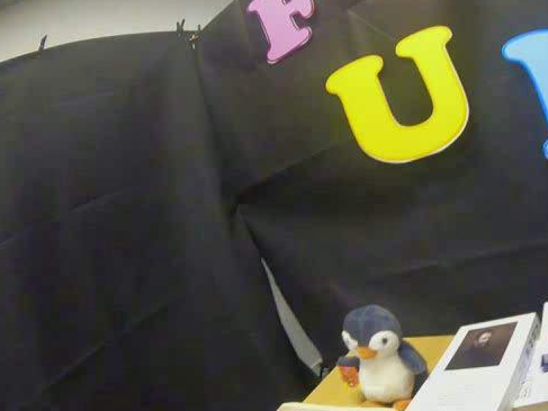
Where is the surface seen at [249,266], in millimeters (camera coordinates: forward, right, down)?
(1259, -89, 231)

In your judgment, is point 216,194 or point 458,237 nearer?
point 458,237

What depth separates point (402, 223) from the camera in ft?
2.81

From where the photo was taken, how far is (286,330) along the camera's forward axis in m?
1.39

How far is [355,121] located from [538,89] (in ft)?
1.44

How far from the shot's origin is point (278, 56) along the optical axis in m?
1.02

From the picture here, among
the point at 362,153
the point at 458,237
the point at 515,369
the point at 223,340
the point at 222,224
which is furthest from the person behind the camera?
the point at 222,224

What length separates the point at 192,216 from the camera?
1191mm

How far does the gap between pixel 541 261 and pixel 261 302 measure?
0.91m

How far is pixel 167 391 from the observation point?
36.62 inches

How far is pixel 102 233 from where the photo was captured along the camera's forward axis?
98.3 centimetres

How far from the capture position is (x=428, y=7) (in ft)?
2.25

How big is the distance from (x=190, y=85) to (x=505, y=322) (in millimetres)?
1305

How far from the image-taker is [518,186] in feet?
2.08

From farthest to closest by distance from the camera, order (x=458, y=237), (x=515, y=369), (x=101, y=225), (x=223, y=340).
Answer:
1. (x=223, y=340)
2. (x=101, y=225)
3. (x=458, y=237)
4. (x=515, y=369)

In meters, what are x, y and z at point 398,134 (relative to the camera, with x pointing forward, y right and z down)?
(0.809, 0.273, -0.195)

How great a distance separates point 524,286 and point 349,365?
444 mm

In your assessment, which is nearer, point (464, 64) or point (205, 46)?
point (464, 64)

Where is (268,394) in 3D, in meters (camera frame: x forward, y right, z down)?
(1.117, -0.064, 0.718)

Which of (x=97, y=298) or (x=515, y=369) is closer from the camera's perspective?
(x=515, y=369)

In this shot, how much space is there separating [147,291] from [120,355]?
0.22 metres

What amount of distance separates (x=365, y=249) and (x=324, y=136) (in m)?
0.36

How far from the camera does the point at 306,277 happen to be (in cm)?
113.2
